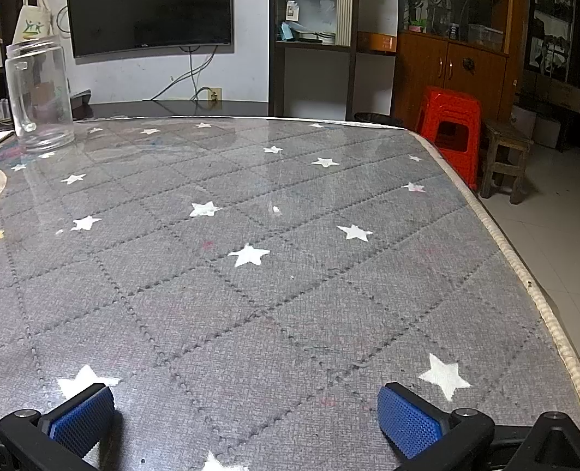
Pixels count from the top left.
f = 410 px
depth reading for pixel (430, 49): 194.1 cm
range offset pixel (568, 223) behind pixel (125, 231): 169.6 cm
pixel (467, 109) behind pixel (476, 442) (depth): 173.2 cm
